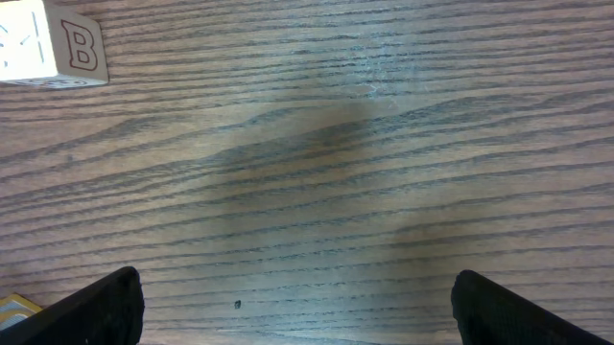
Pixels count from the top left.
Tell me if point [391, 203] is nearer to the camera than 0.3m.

yes

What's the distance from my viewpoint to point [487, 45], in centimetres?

13.5cm

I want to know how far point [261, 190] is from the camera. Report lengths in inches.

6.1in

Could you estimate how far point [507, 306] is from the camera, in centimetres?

7.2cm

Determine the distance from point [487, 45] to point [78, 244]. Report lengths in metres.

0.230m

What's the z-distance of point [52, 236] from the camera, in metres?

0.171m

